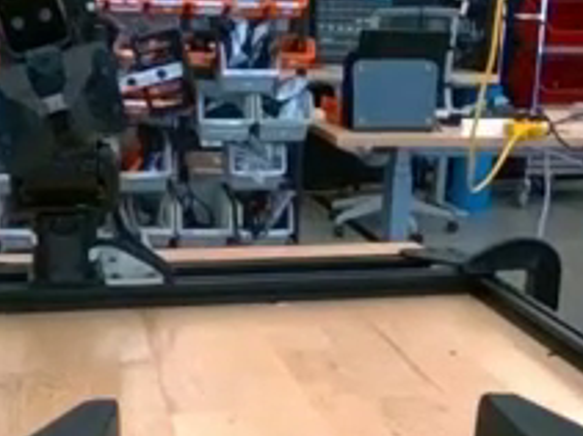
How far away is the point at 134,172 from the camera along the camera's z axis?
2339 millimetres

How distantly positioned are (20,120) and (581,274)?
353.3cm

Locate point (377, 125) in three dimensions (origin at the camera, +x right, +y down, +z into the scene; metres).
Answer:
(0.219, -0.240, 2.417)

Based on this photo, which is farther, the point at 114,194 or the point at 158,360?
the point at 114,194

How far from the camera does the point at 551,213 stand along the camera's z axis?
479.6 cm

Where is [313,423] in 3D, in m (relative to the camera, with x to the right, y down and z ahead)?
(0.013, 0.128, 0.550)

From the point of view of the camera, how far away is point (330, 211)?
4067mm

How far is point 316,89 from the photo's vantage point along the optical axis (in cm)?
253.0

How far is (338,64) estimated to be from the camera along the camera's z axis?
2572mm

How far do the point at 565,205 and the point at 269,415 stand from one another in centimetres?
473.6

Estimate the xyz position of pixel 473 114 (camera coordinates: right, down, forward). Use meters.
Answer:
(0.493, -0.280, 2.540)

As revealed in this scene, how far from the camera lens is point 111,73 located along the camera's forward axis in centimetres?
56.7

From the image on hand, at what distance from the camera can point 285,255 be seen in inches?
34.63

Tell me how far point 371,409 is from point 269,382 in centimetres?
7.6

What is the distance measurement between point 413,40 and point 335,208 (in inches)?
68.32

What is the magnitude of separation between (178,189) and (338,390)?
183.6 centimetres

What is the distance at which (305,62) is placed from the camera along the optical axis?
2417 mm

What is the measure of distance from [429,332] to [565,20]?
4.225 meters

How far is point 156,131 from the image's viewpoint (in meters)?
2.352
